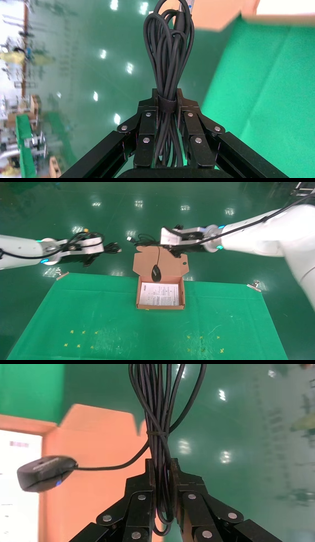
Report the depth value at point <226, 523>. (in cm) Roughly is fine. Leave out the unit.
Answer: 10
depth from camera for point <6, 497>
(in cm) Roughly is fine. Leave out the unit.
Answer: 39
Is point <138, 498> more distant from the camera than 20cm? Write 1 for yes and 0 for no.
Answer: 0
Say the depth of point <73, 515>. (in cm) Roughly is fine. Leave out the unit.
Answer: 41
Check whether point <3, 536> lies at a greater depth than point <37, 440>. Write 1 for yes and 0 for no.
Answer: 0
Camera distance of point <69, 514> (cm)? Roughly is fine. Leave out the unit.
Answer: 40
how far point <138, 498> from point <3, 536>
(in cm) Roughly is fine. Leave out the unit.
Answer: 38
